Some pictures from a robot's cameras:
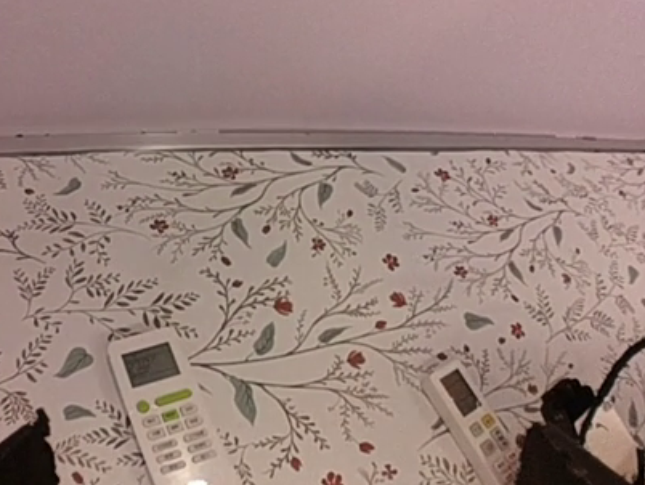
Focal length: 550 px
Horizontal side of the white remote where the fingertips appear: right
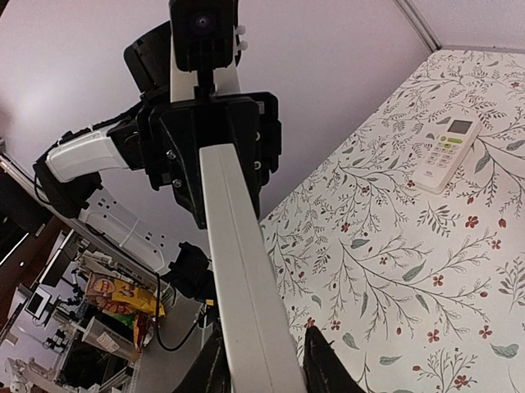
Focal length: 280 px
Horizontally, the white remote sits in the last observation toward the right.
